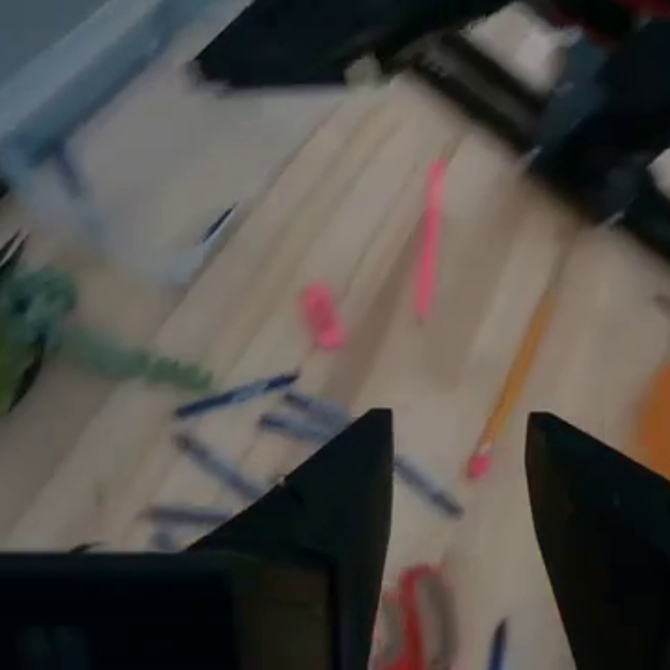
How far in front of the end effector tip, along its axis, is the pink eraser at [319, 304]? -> Still 34.4 cm.
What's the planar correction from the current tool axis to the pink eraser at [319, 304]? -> You'd move 8.5 cm left and 7.5 cm down.
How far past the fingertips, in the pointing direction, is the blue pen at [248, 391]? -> Looks like 28.1 cm.
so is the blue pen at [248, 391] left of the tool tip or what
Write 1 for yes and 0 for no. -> 1
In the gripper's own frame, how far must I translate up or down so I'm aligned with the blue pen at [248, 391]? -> Move the gripper 12.0 cm down.
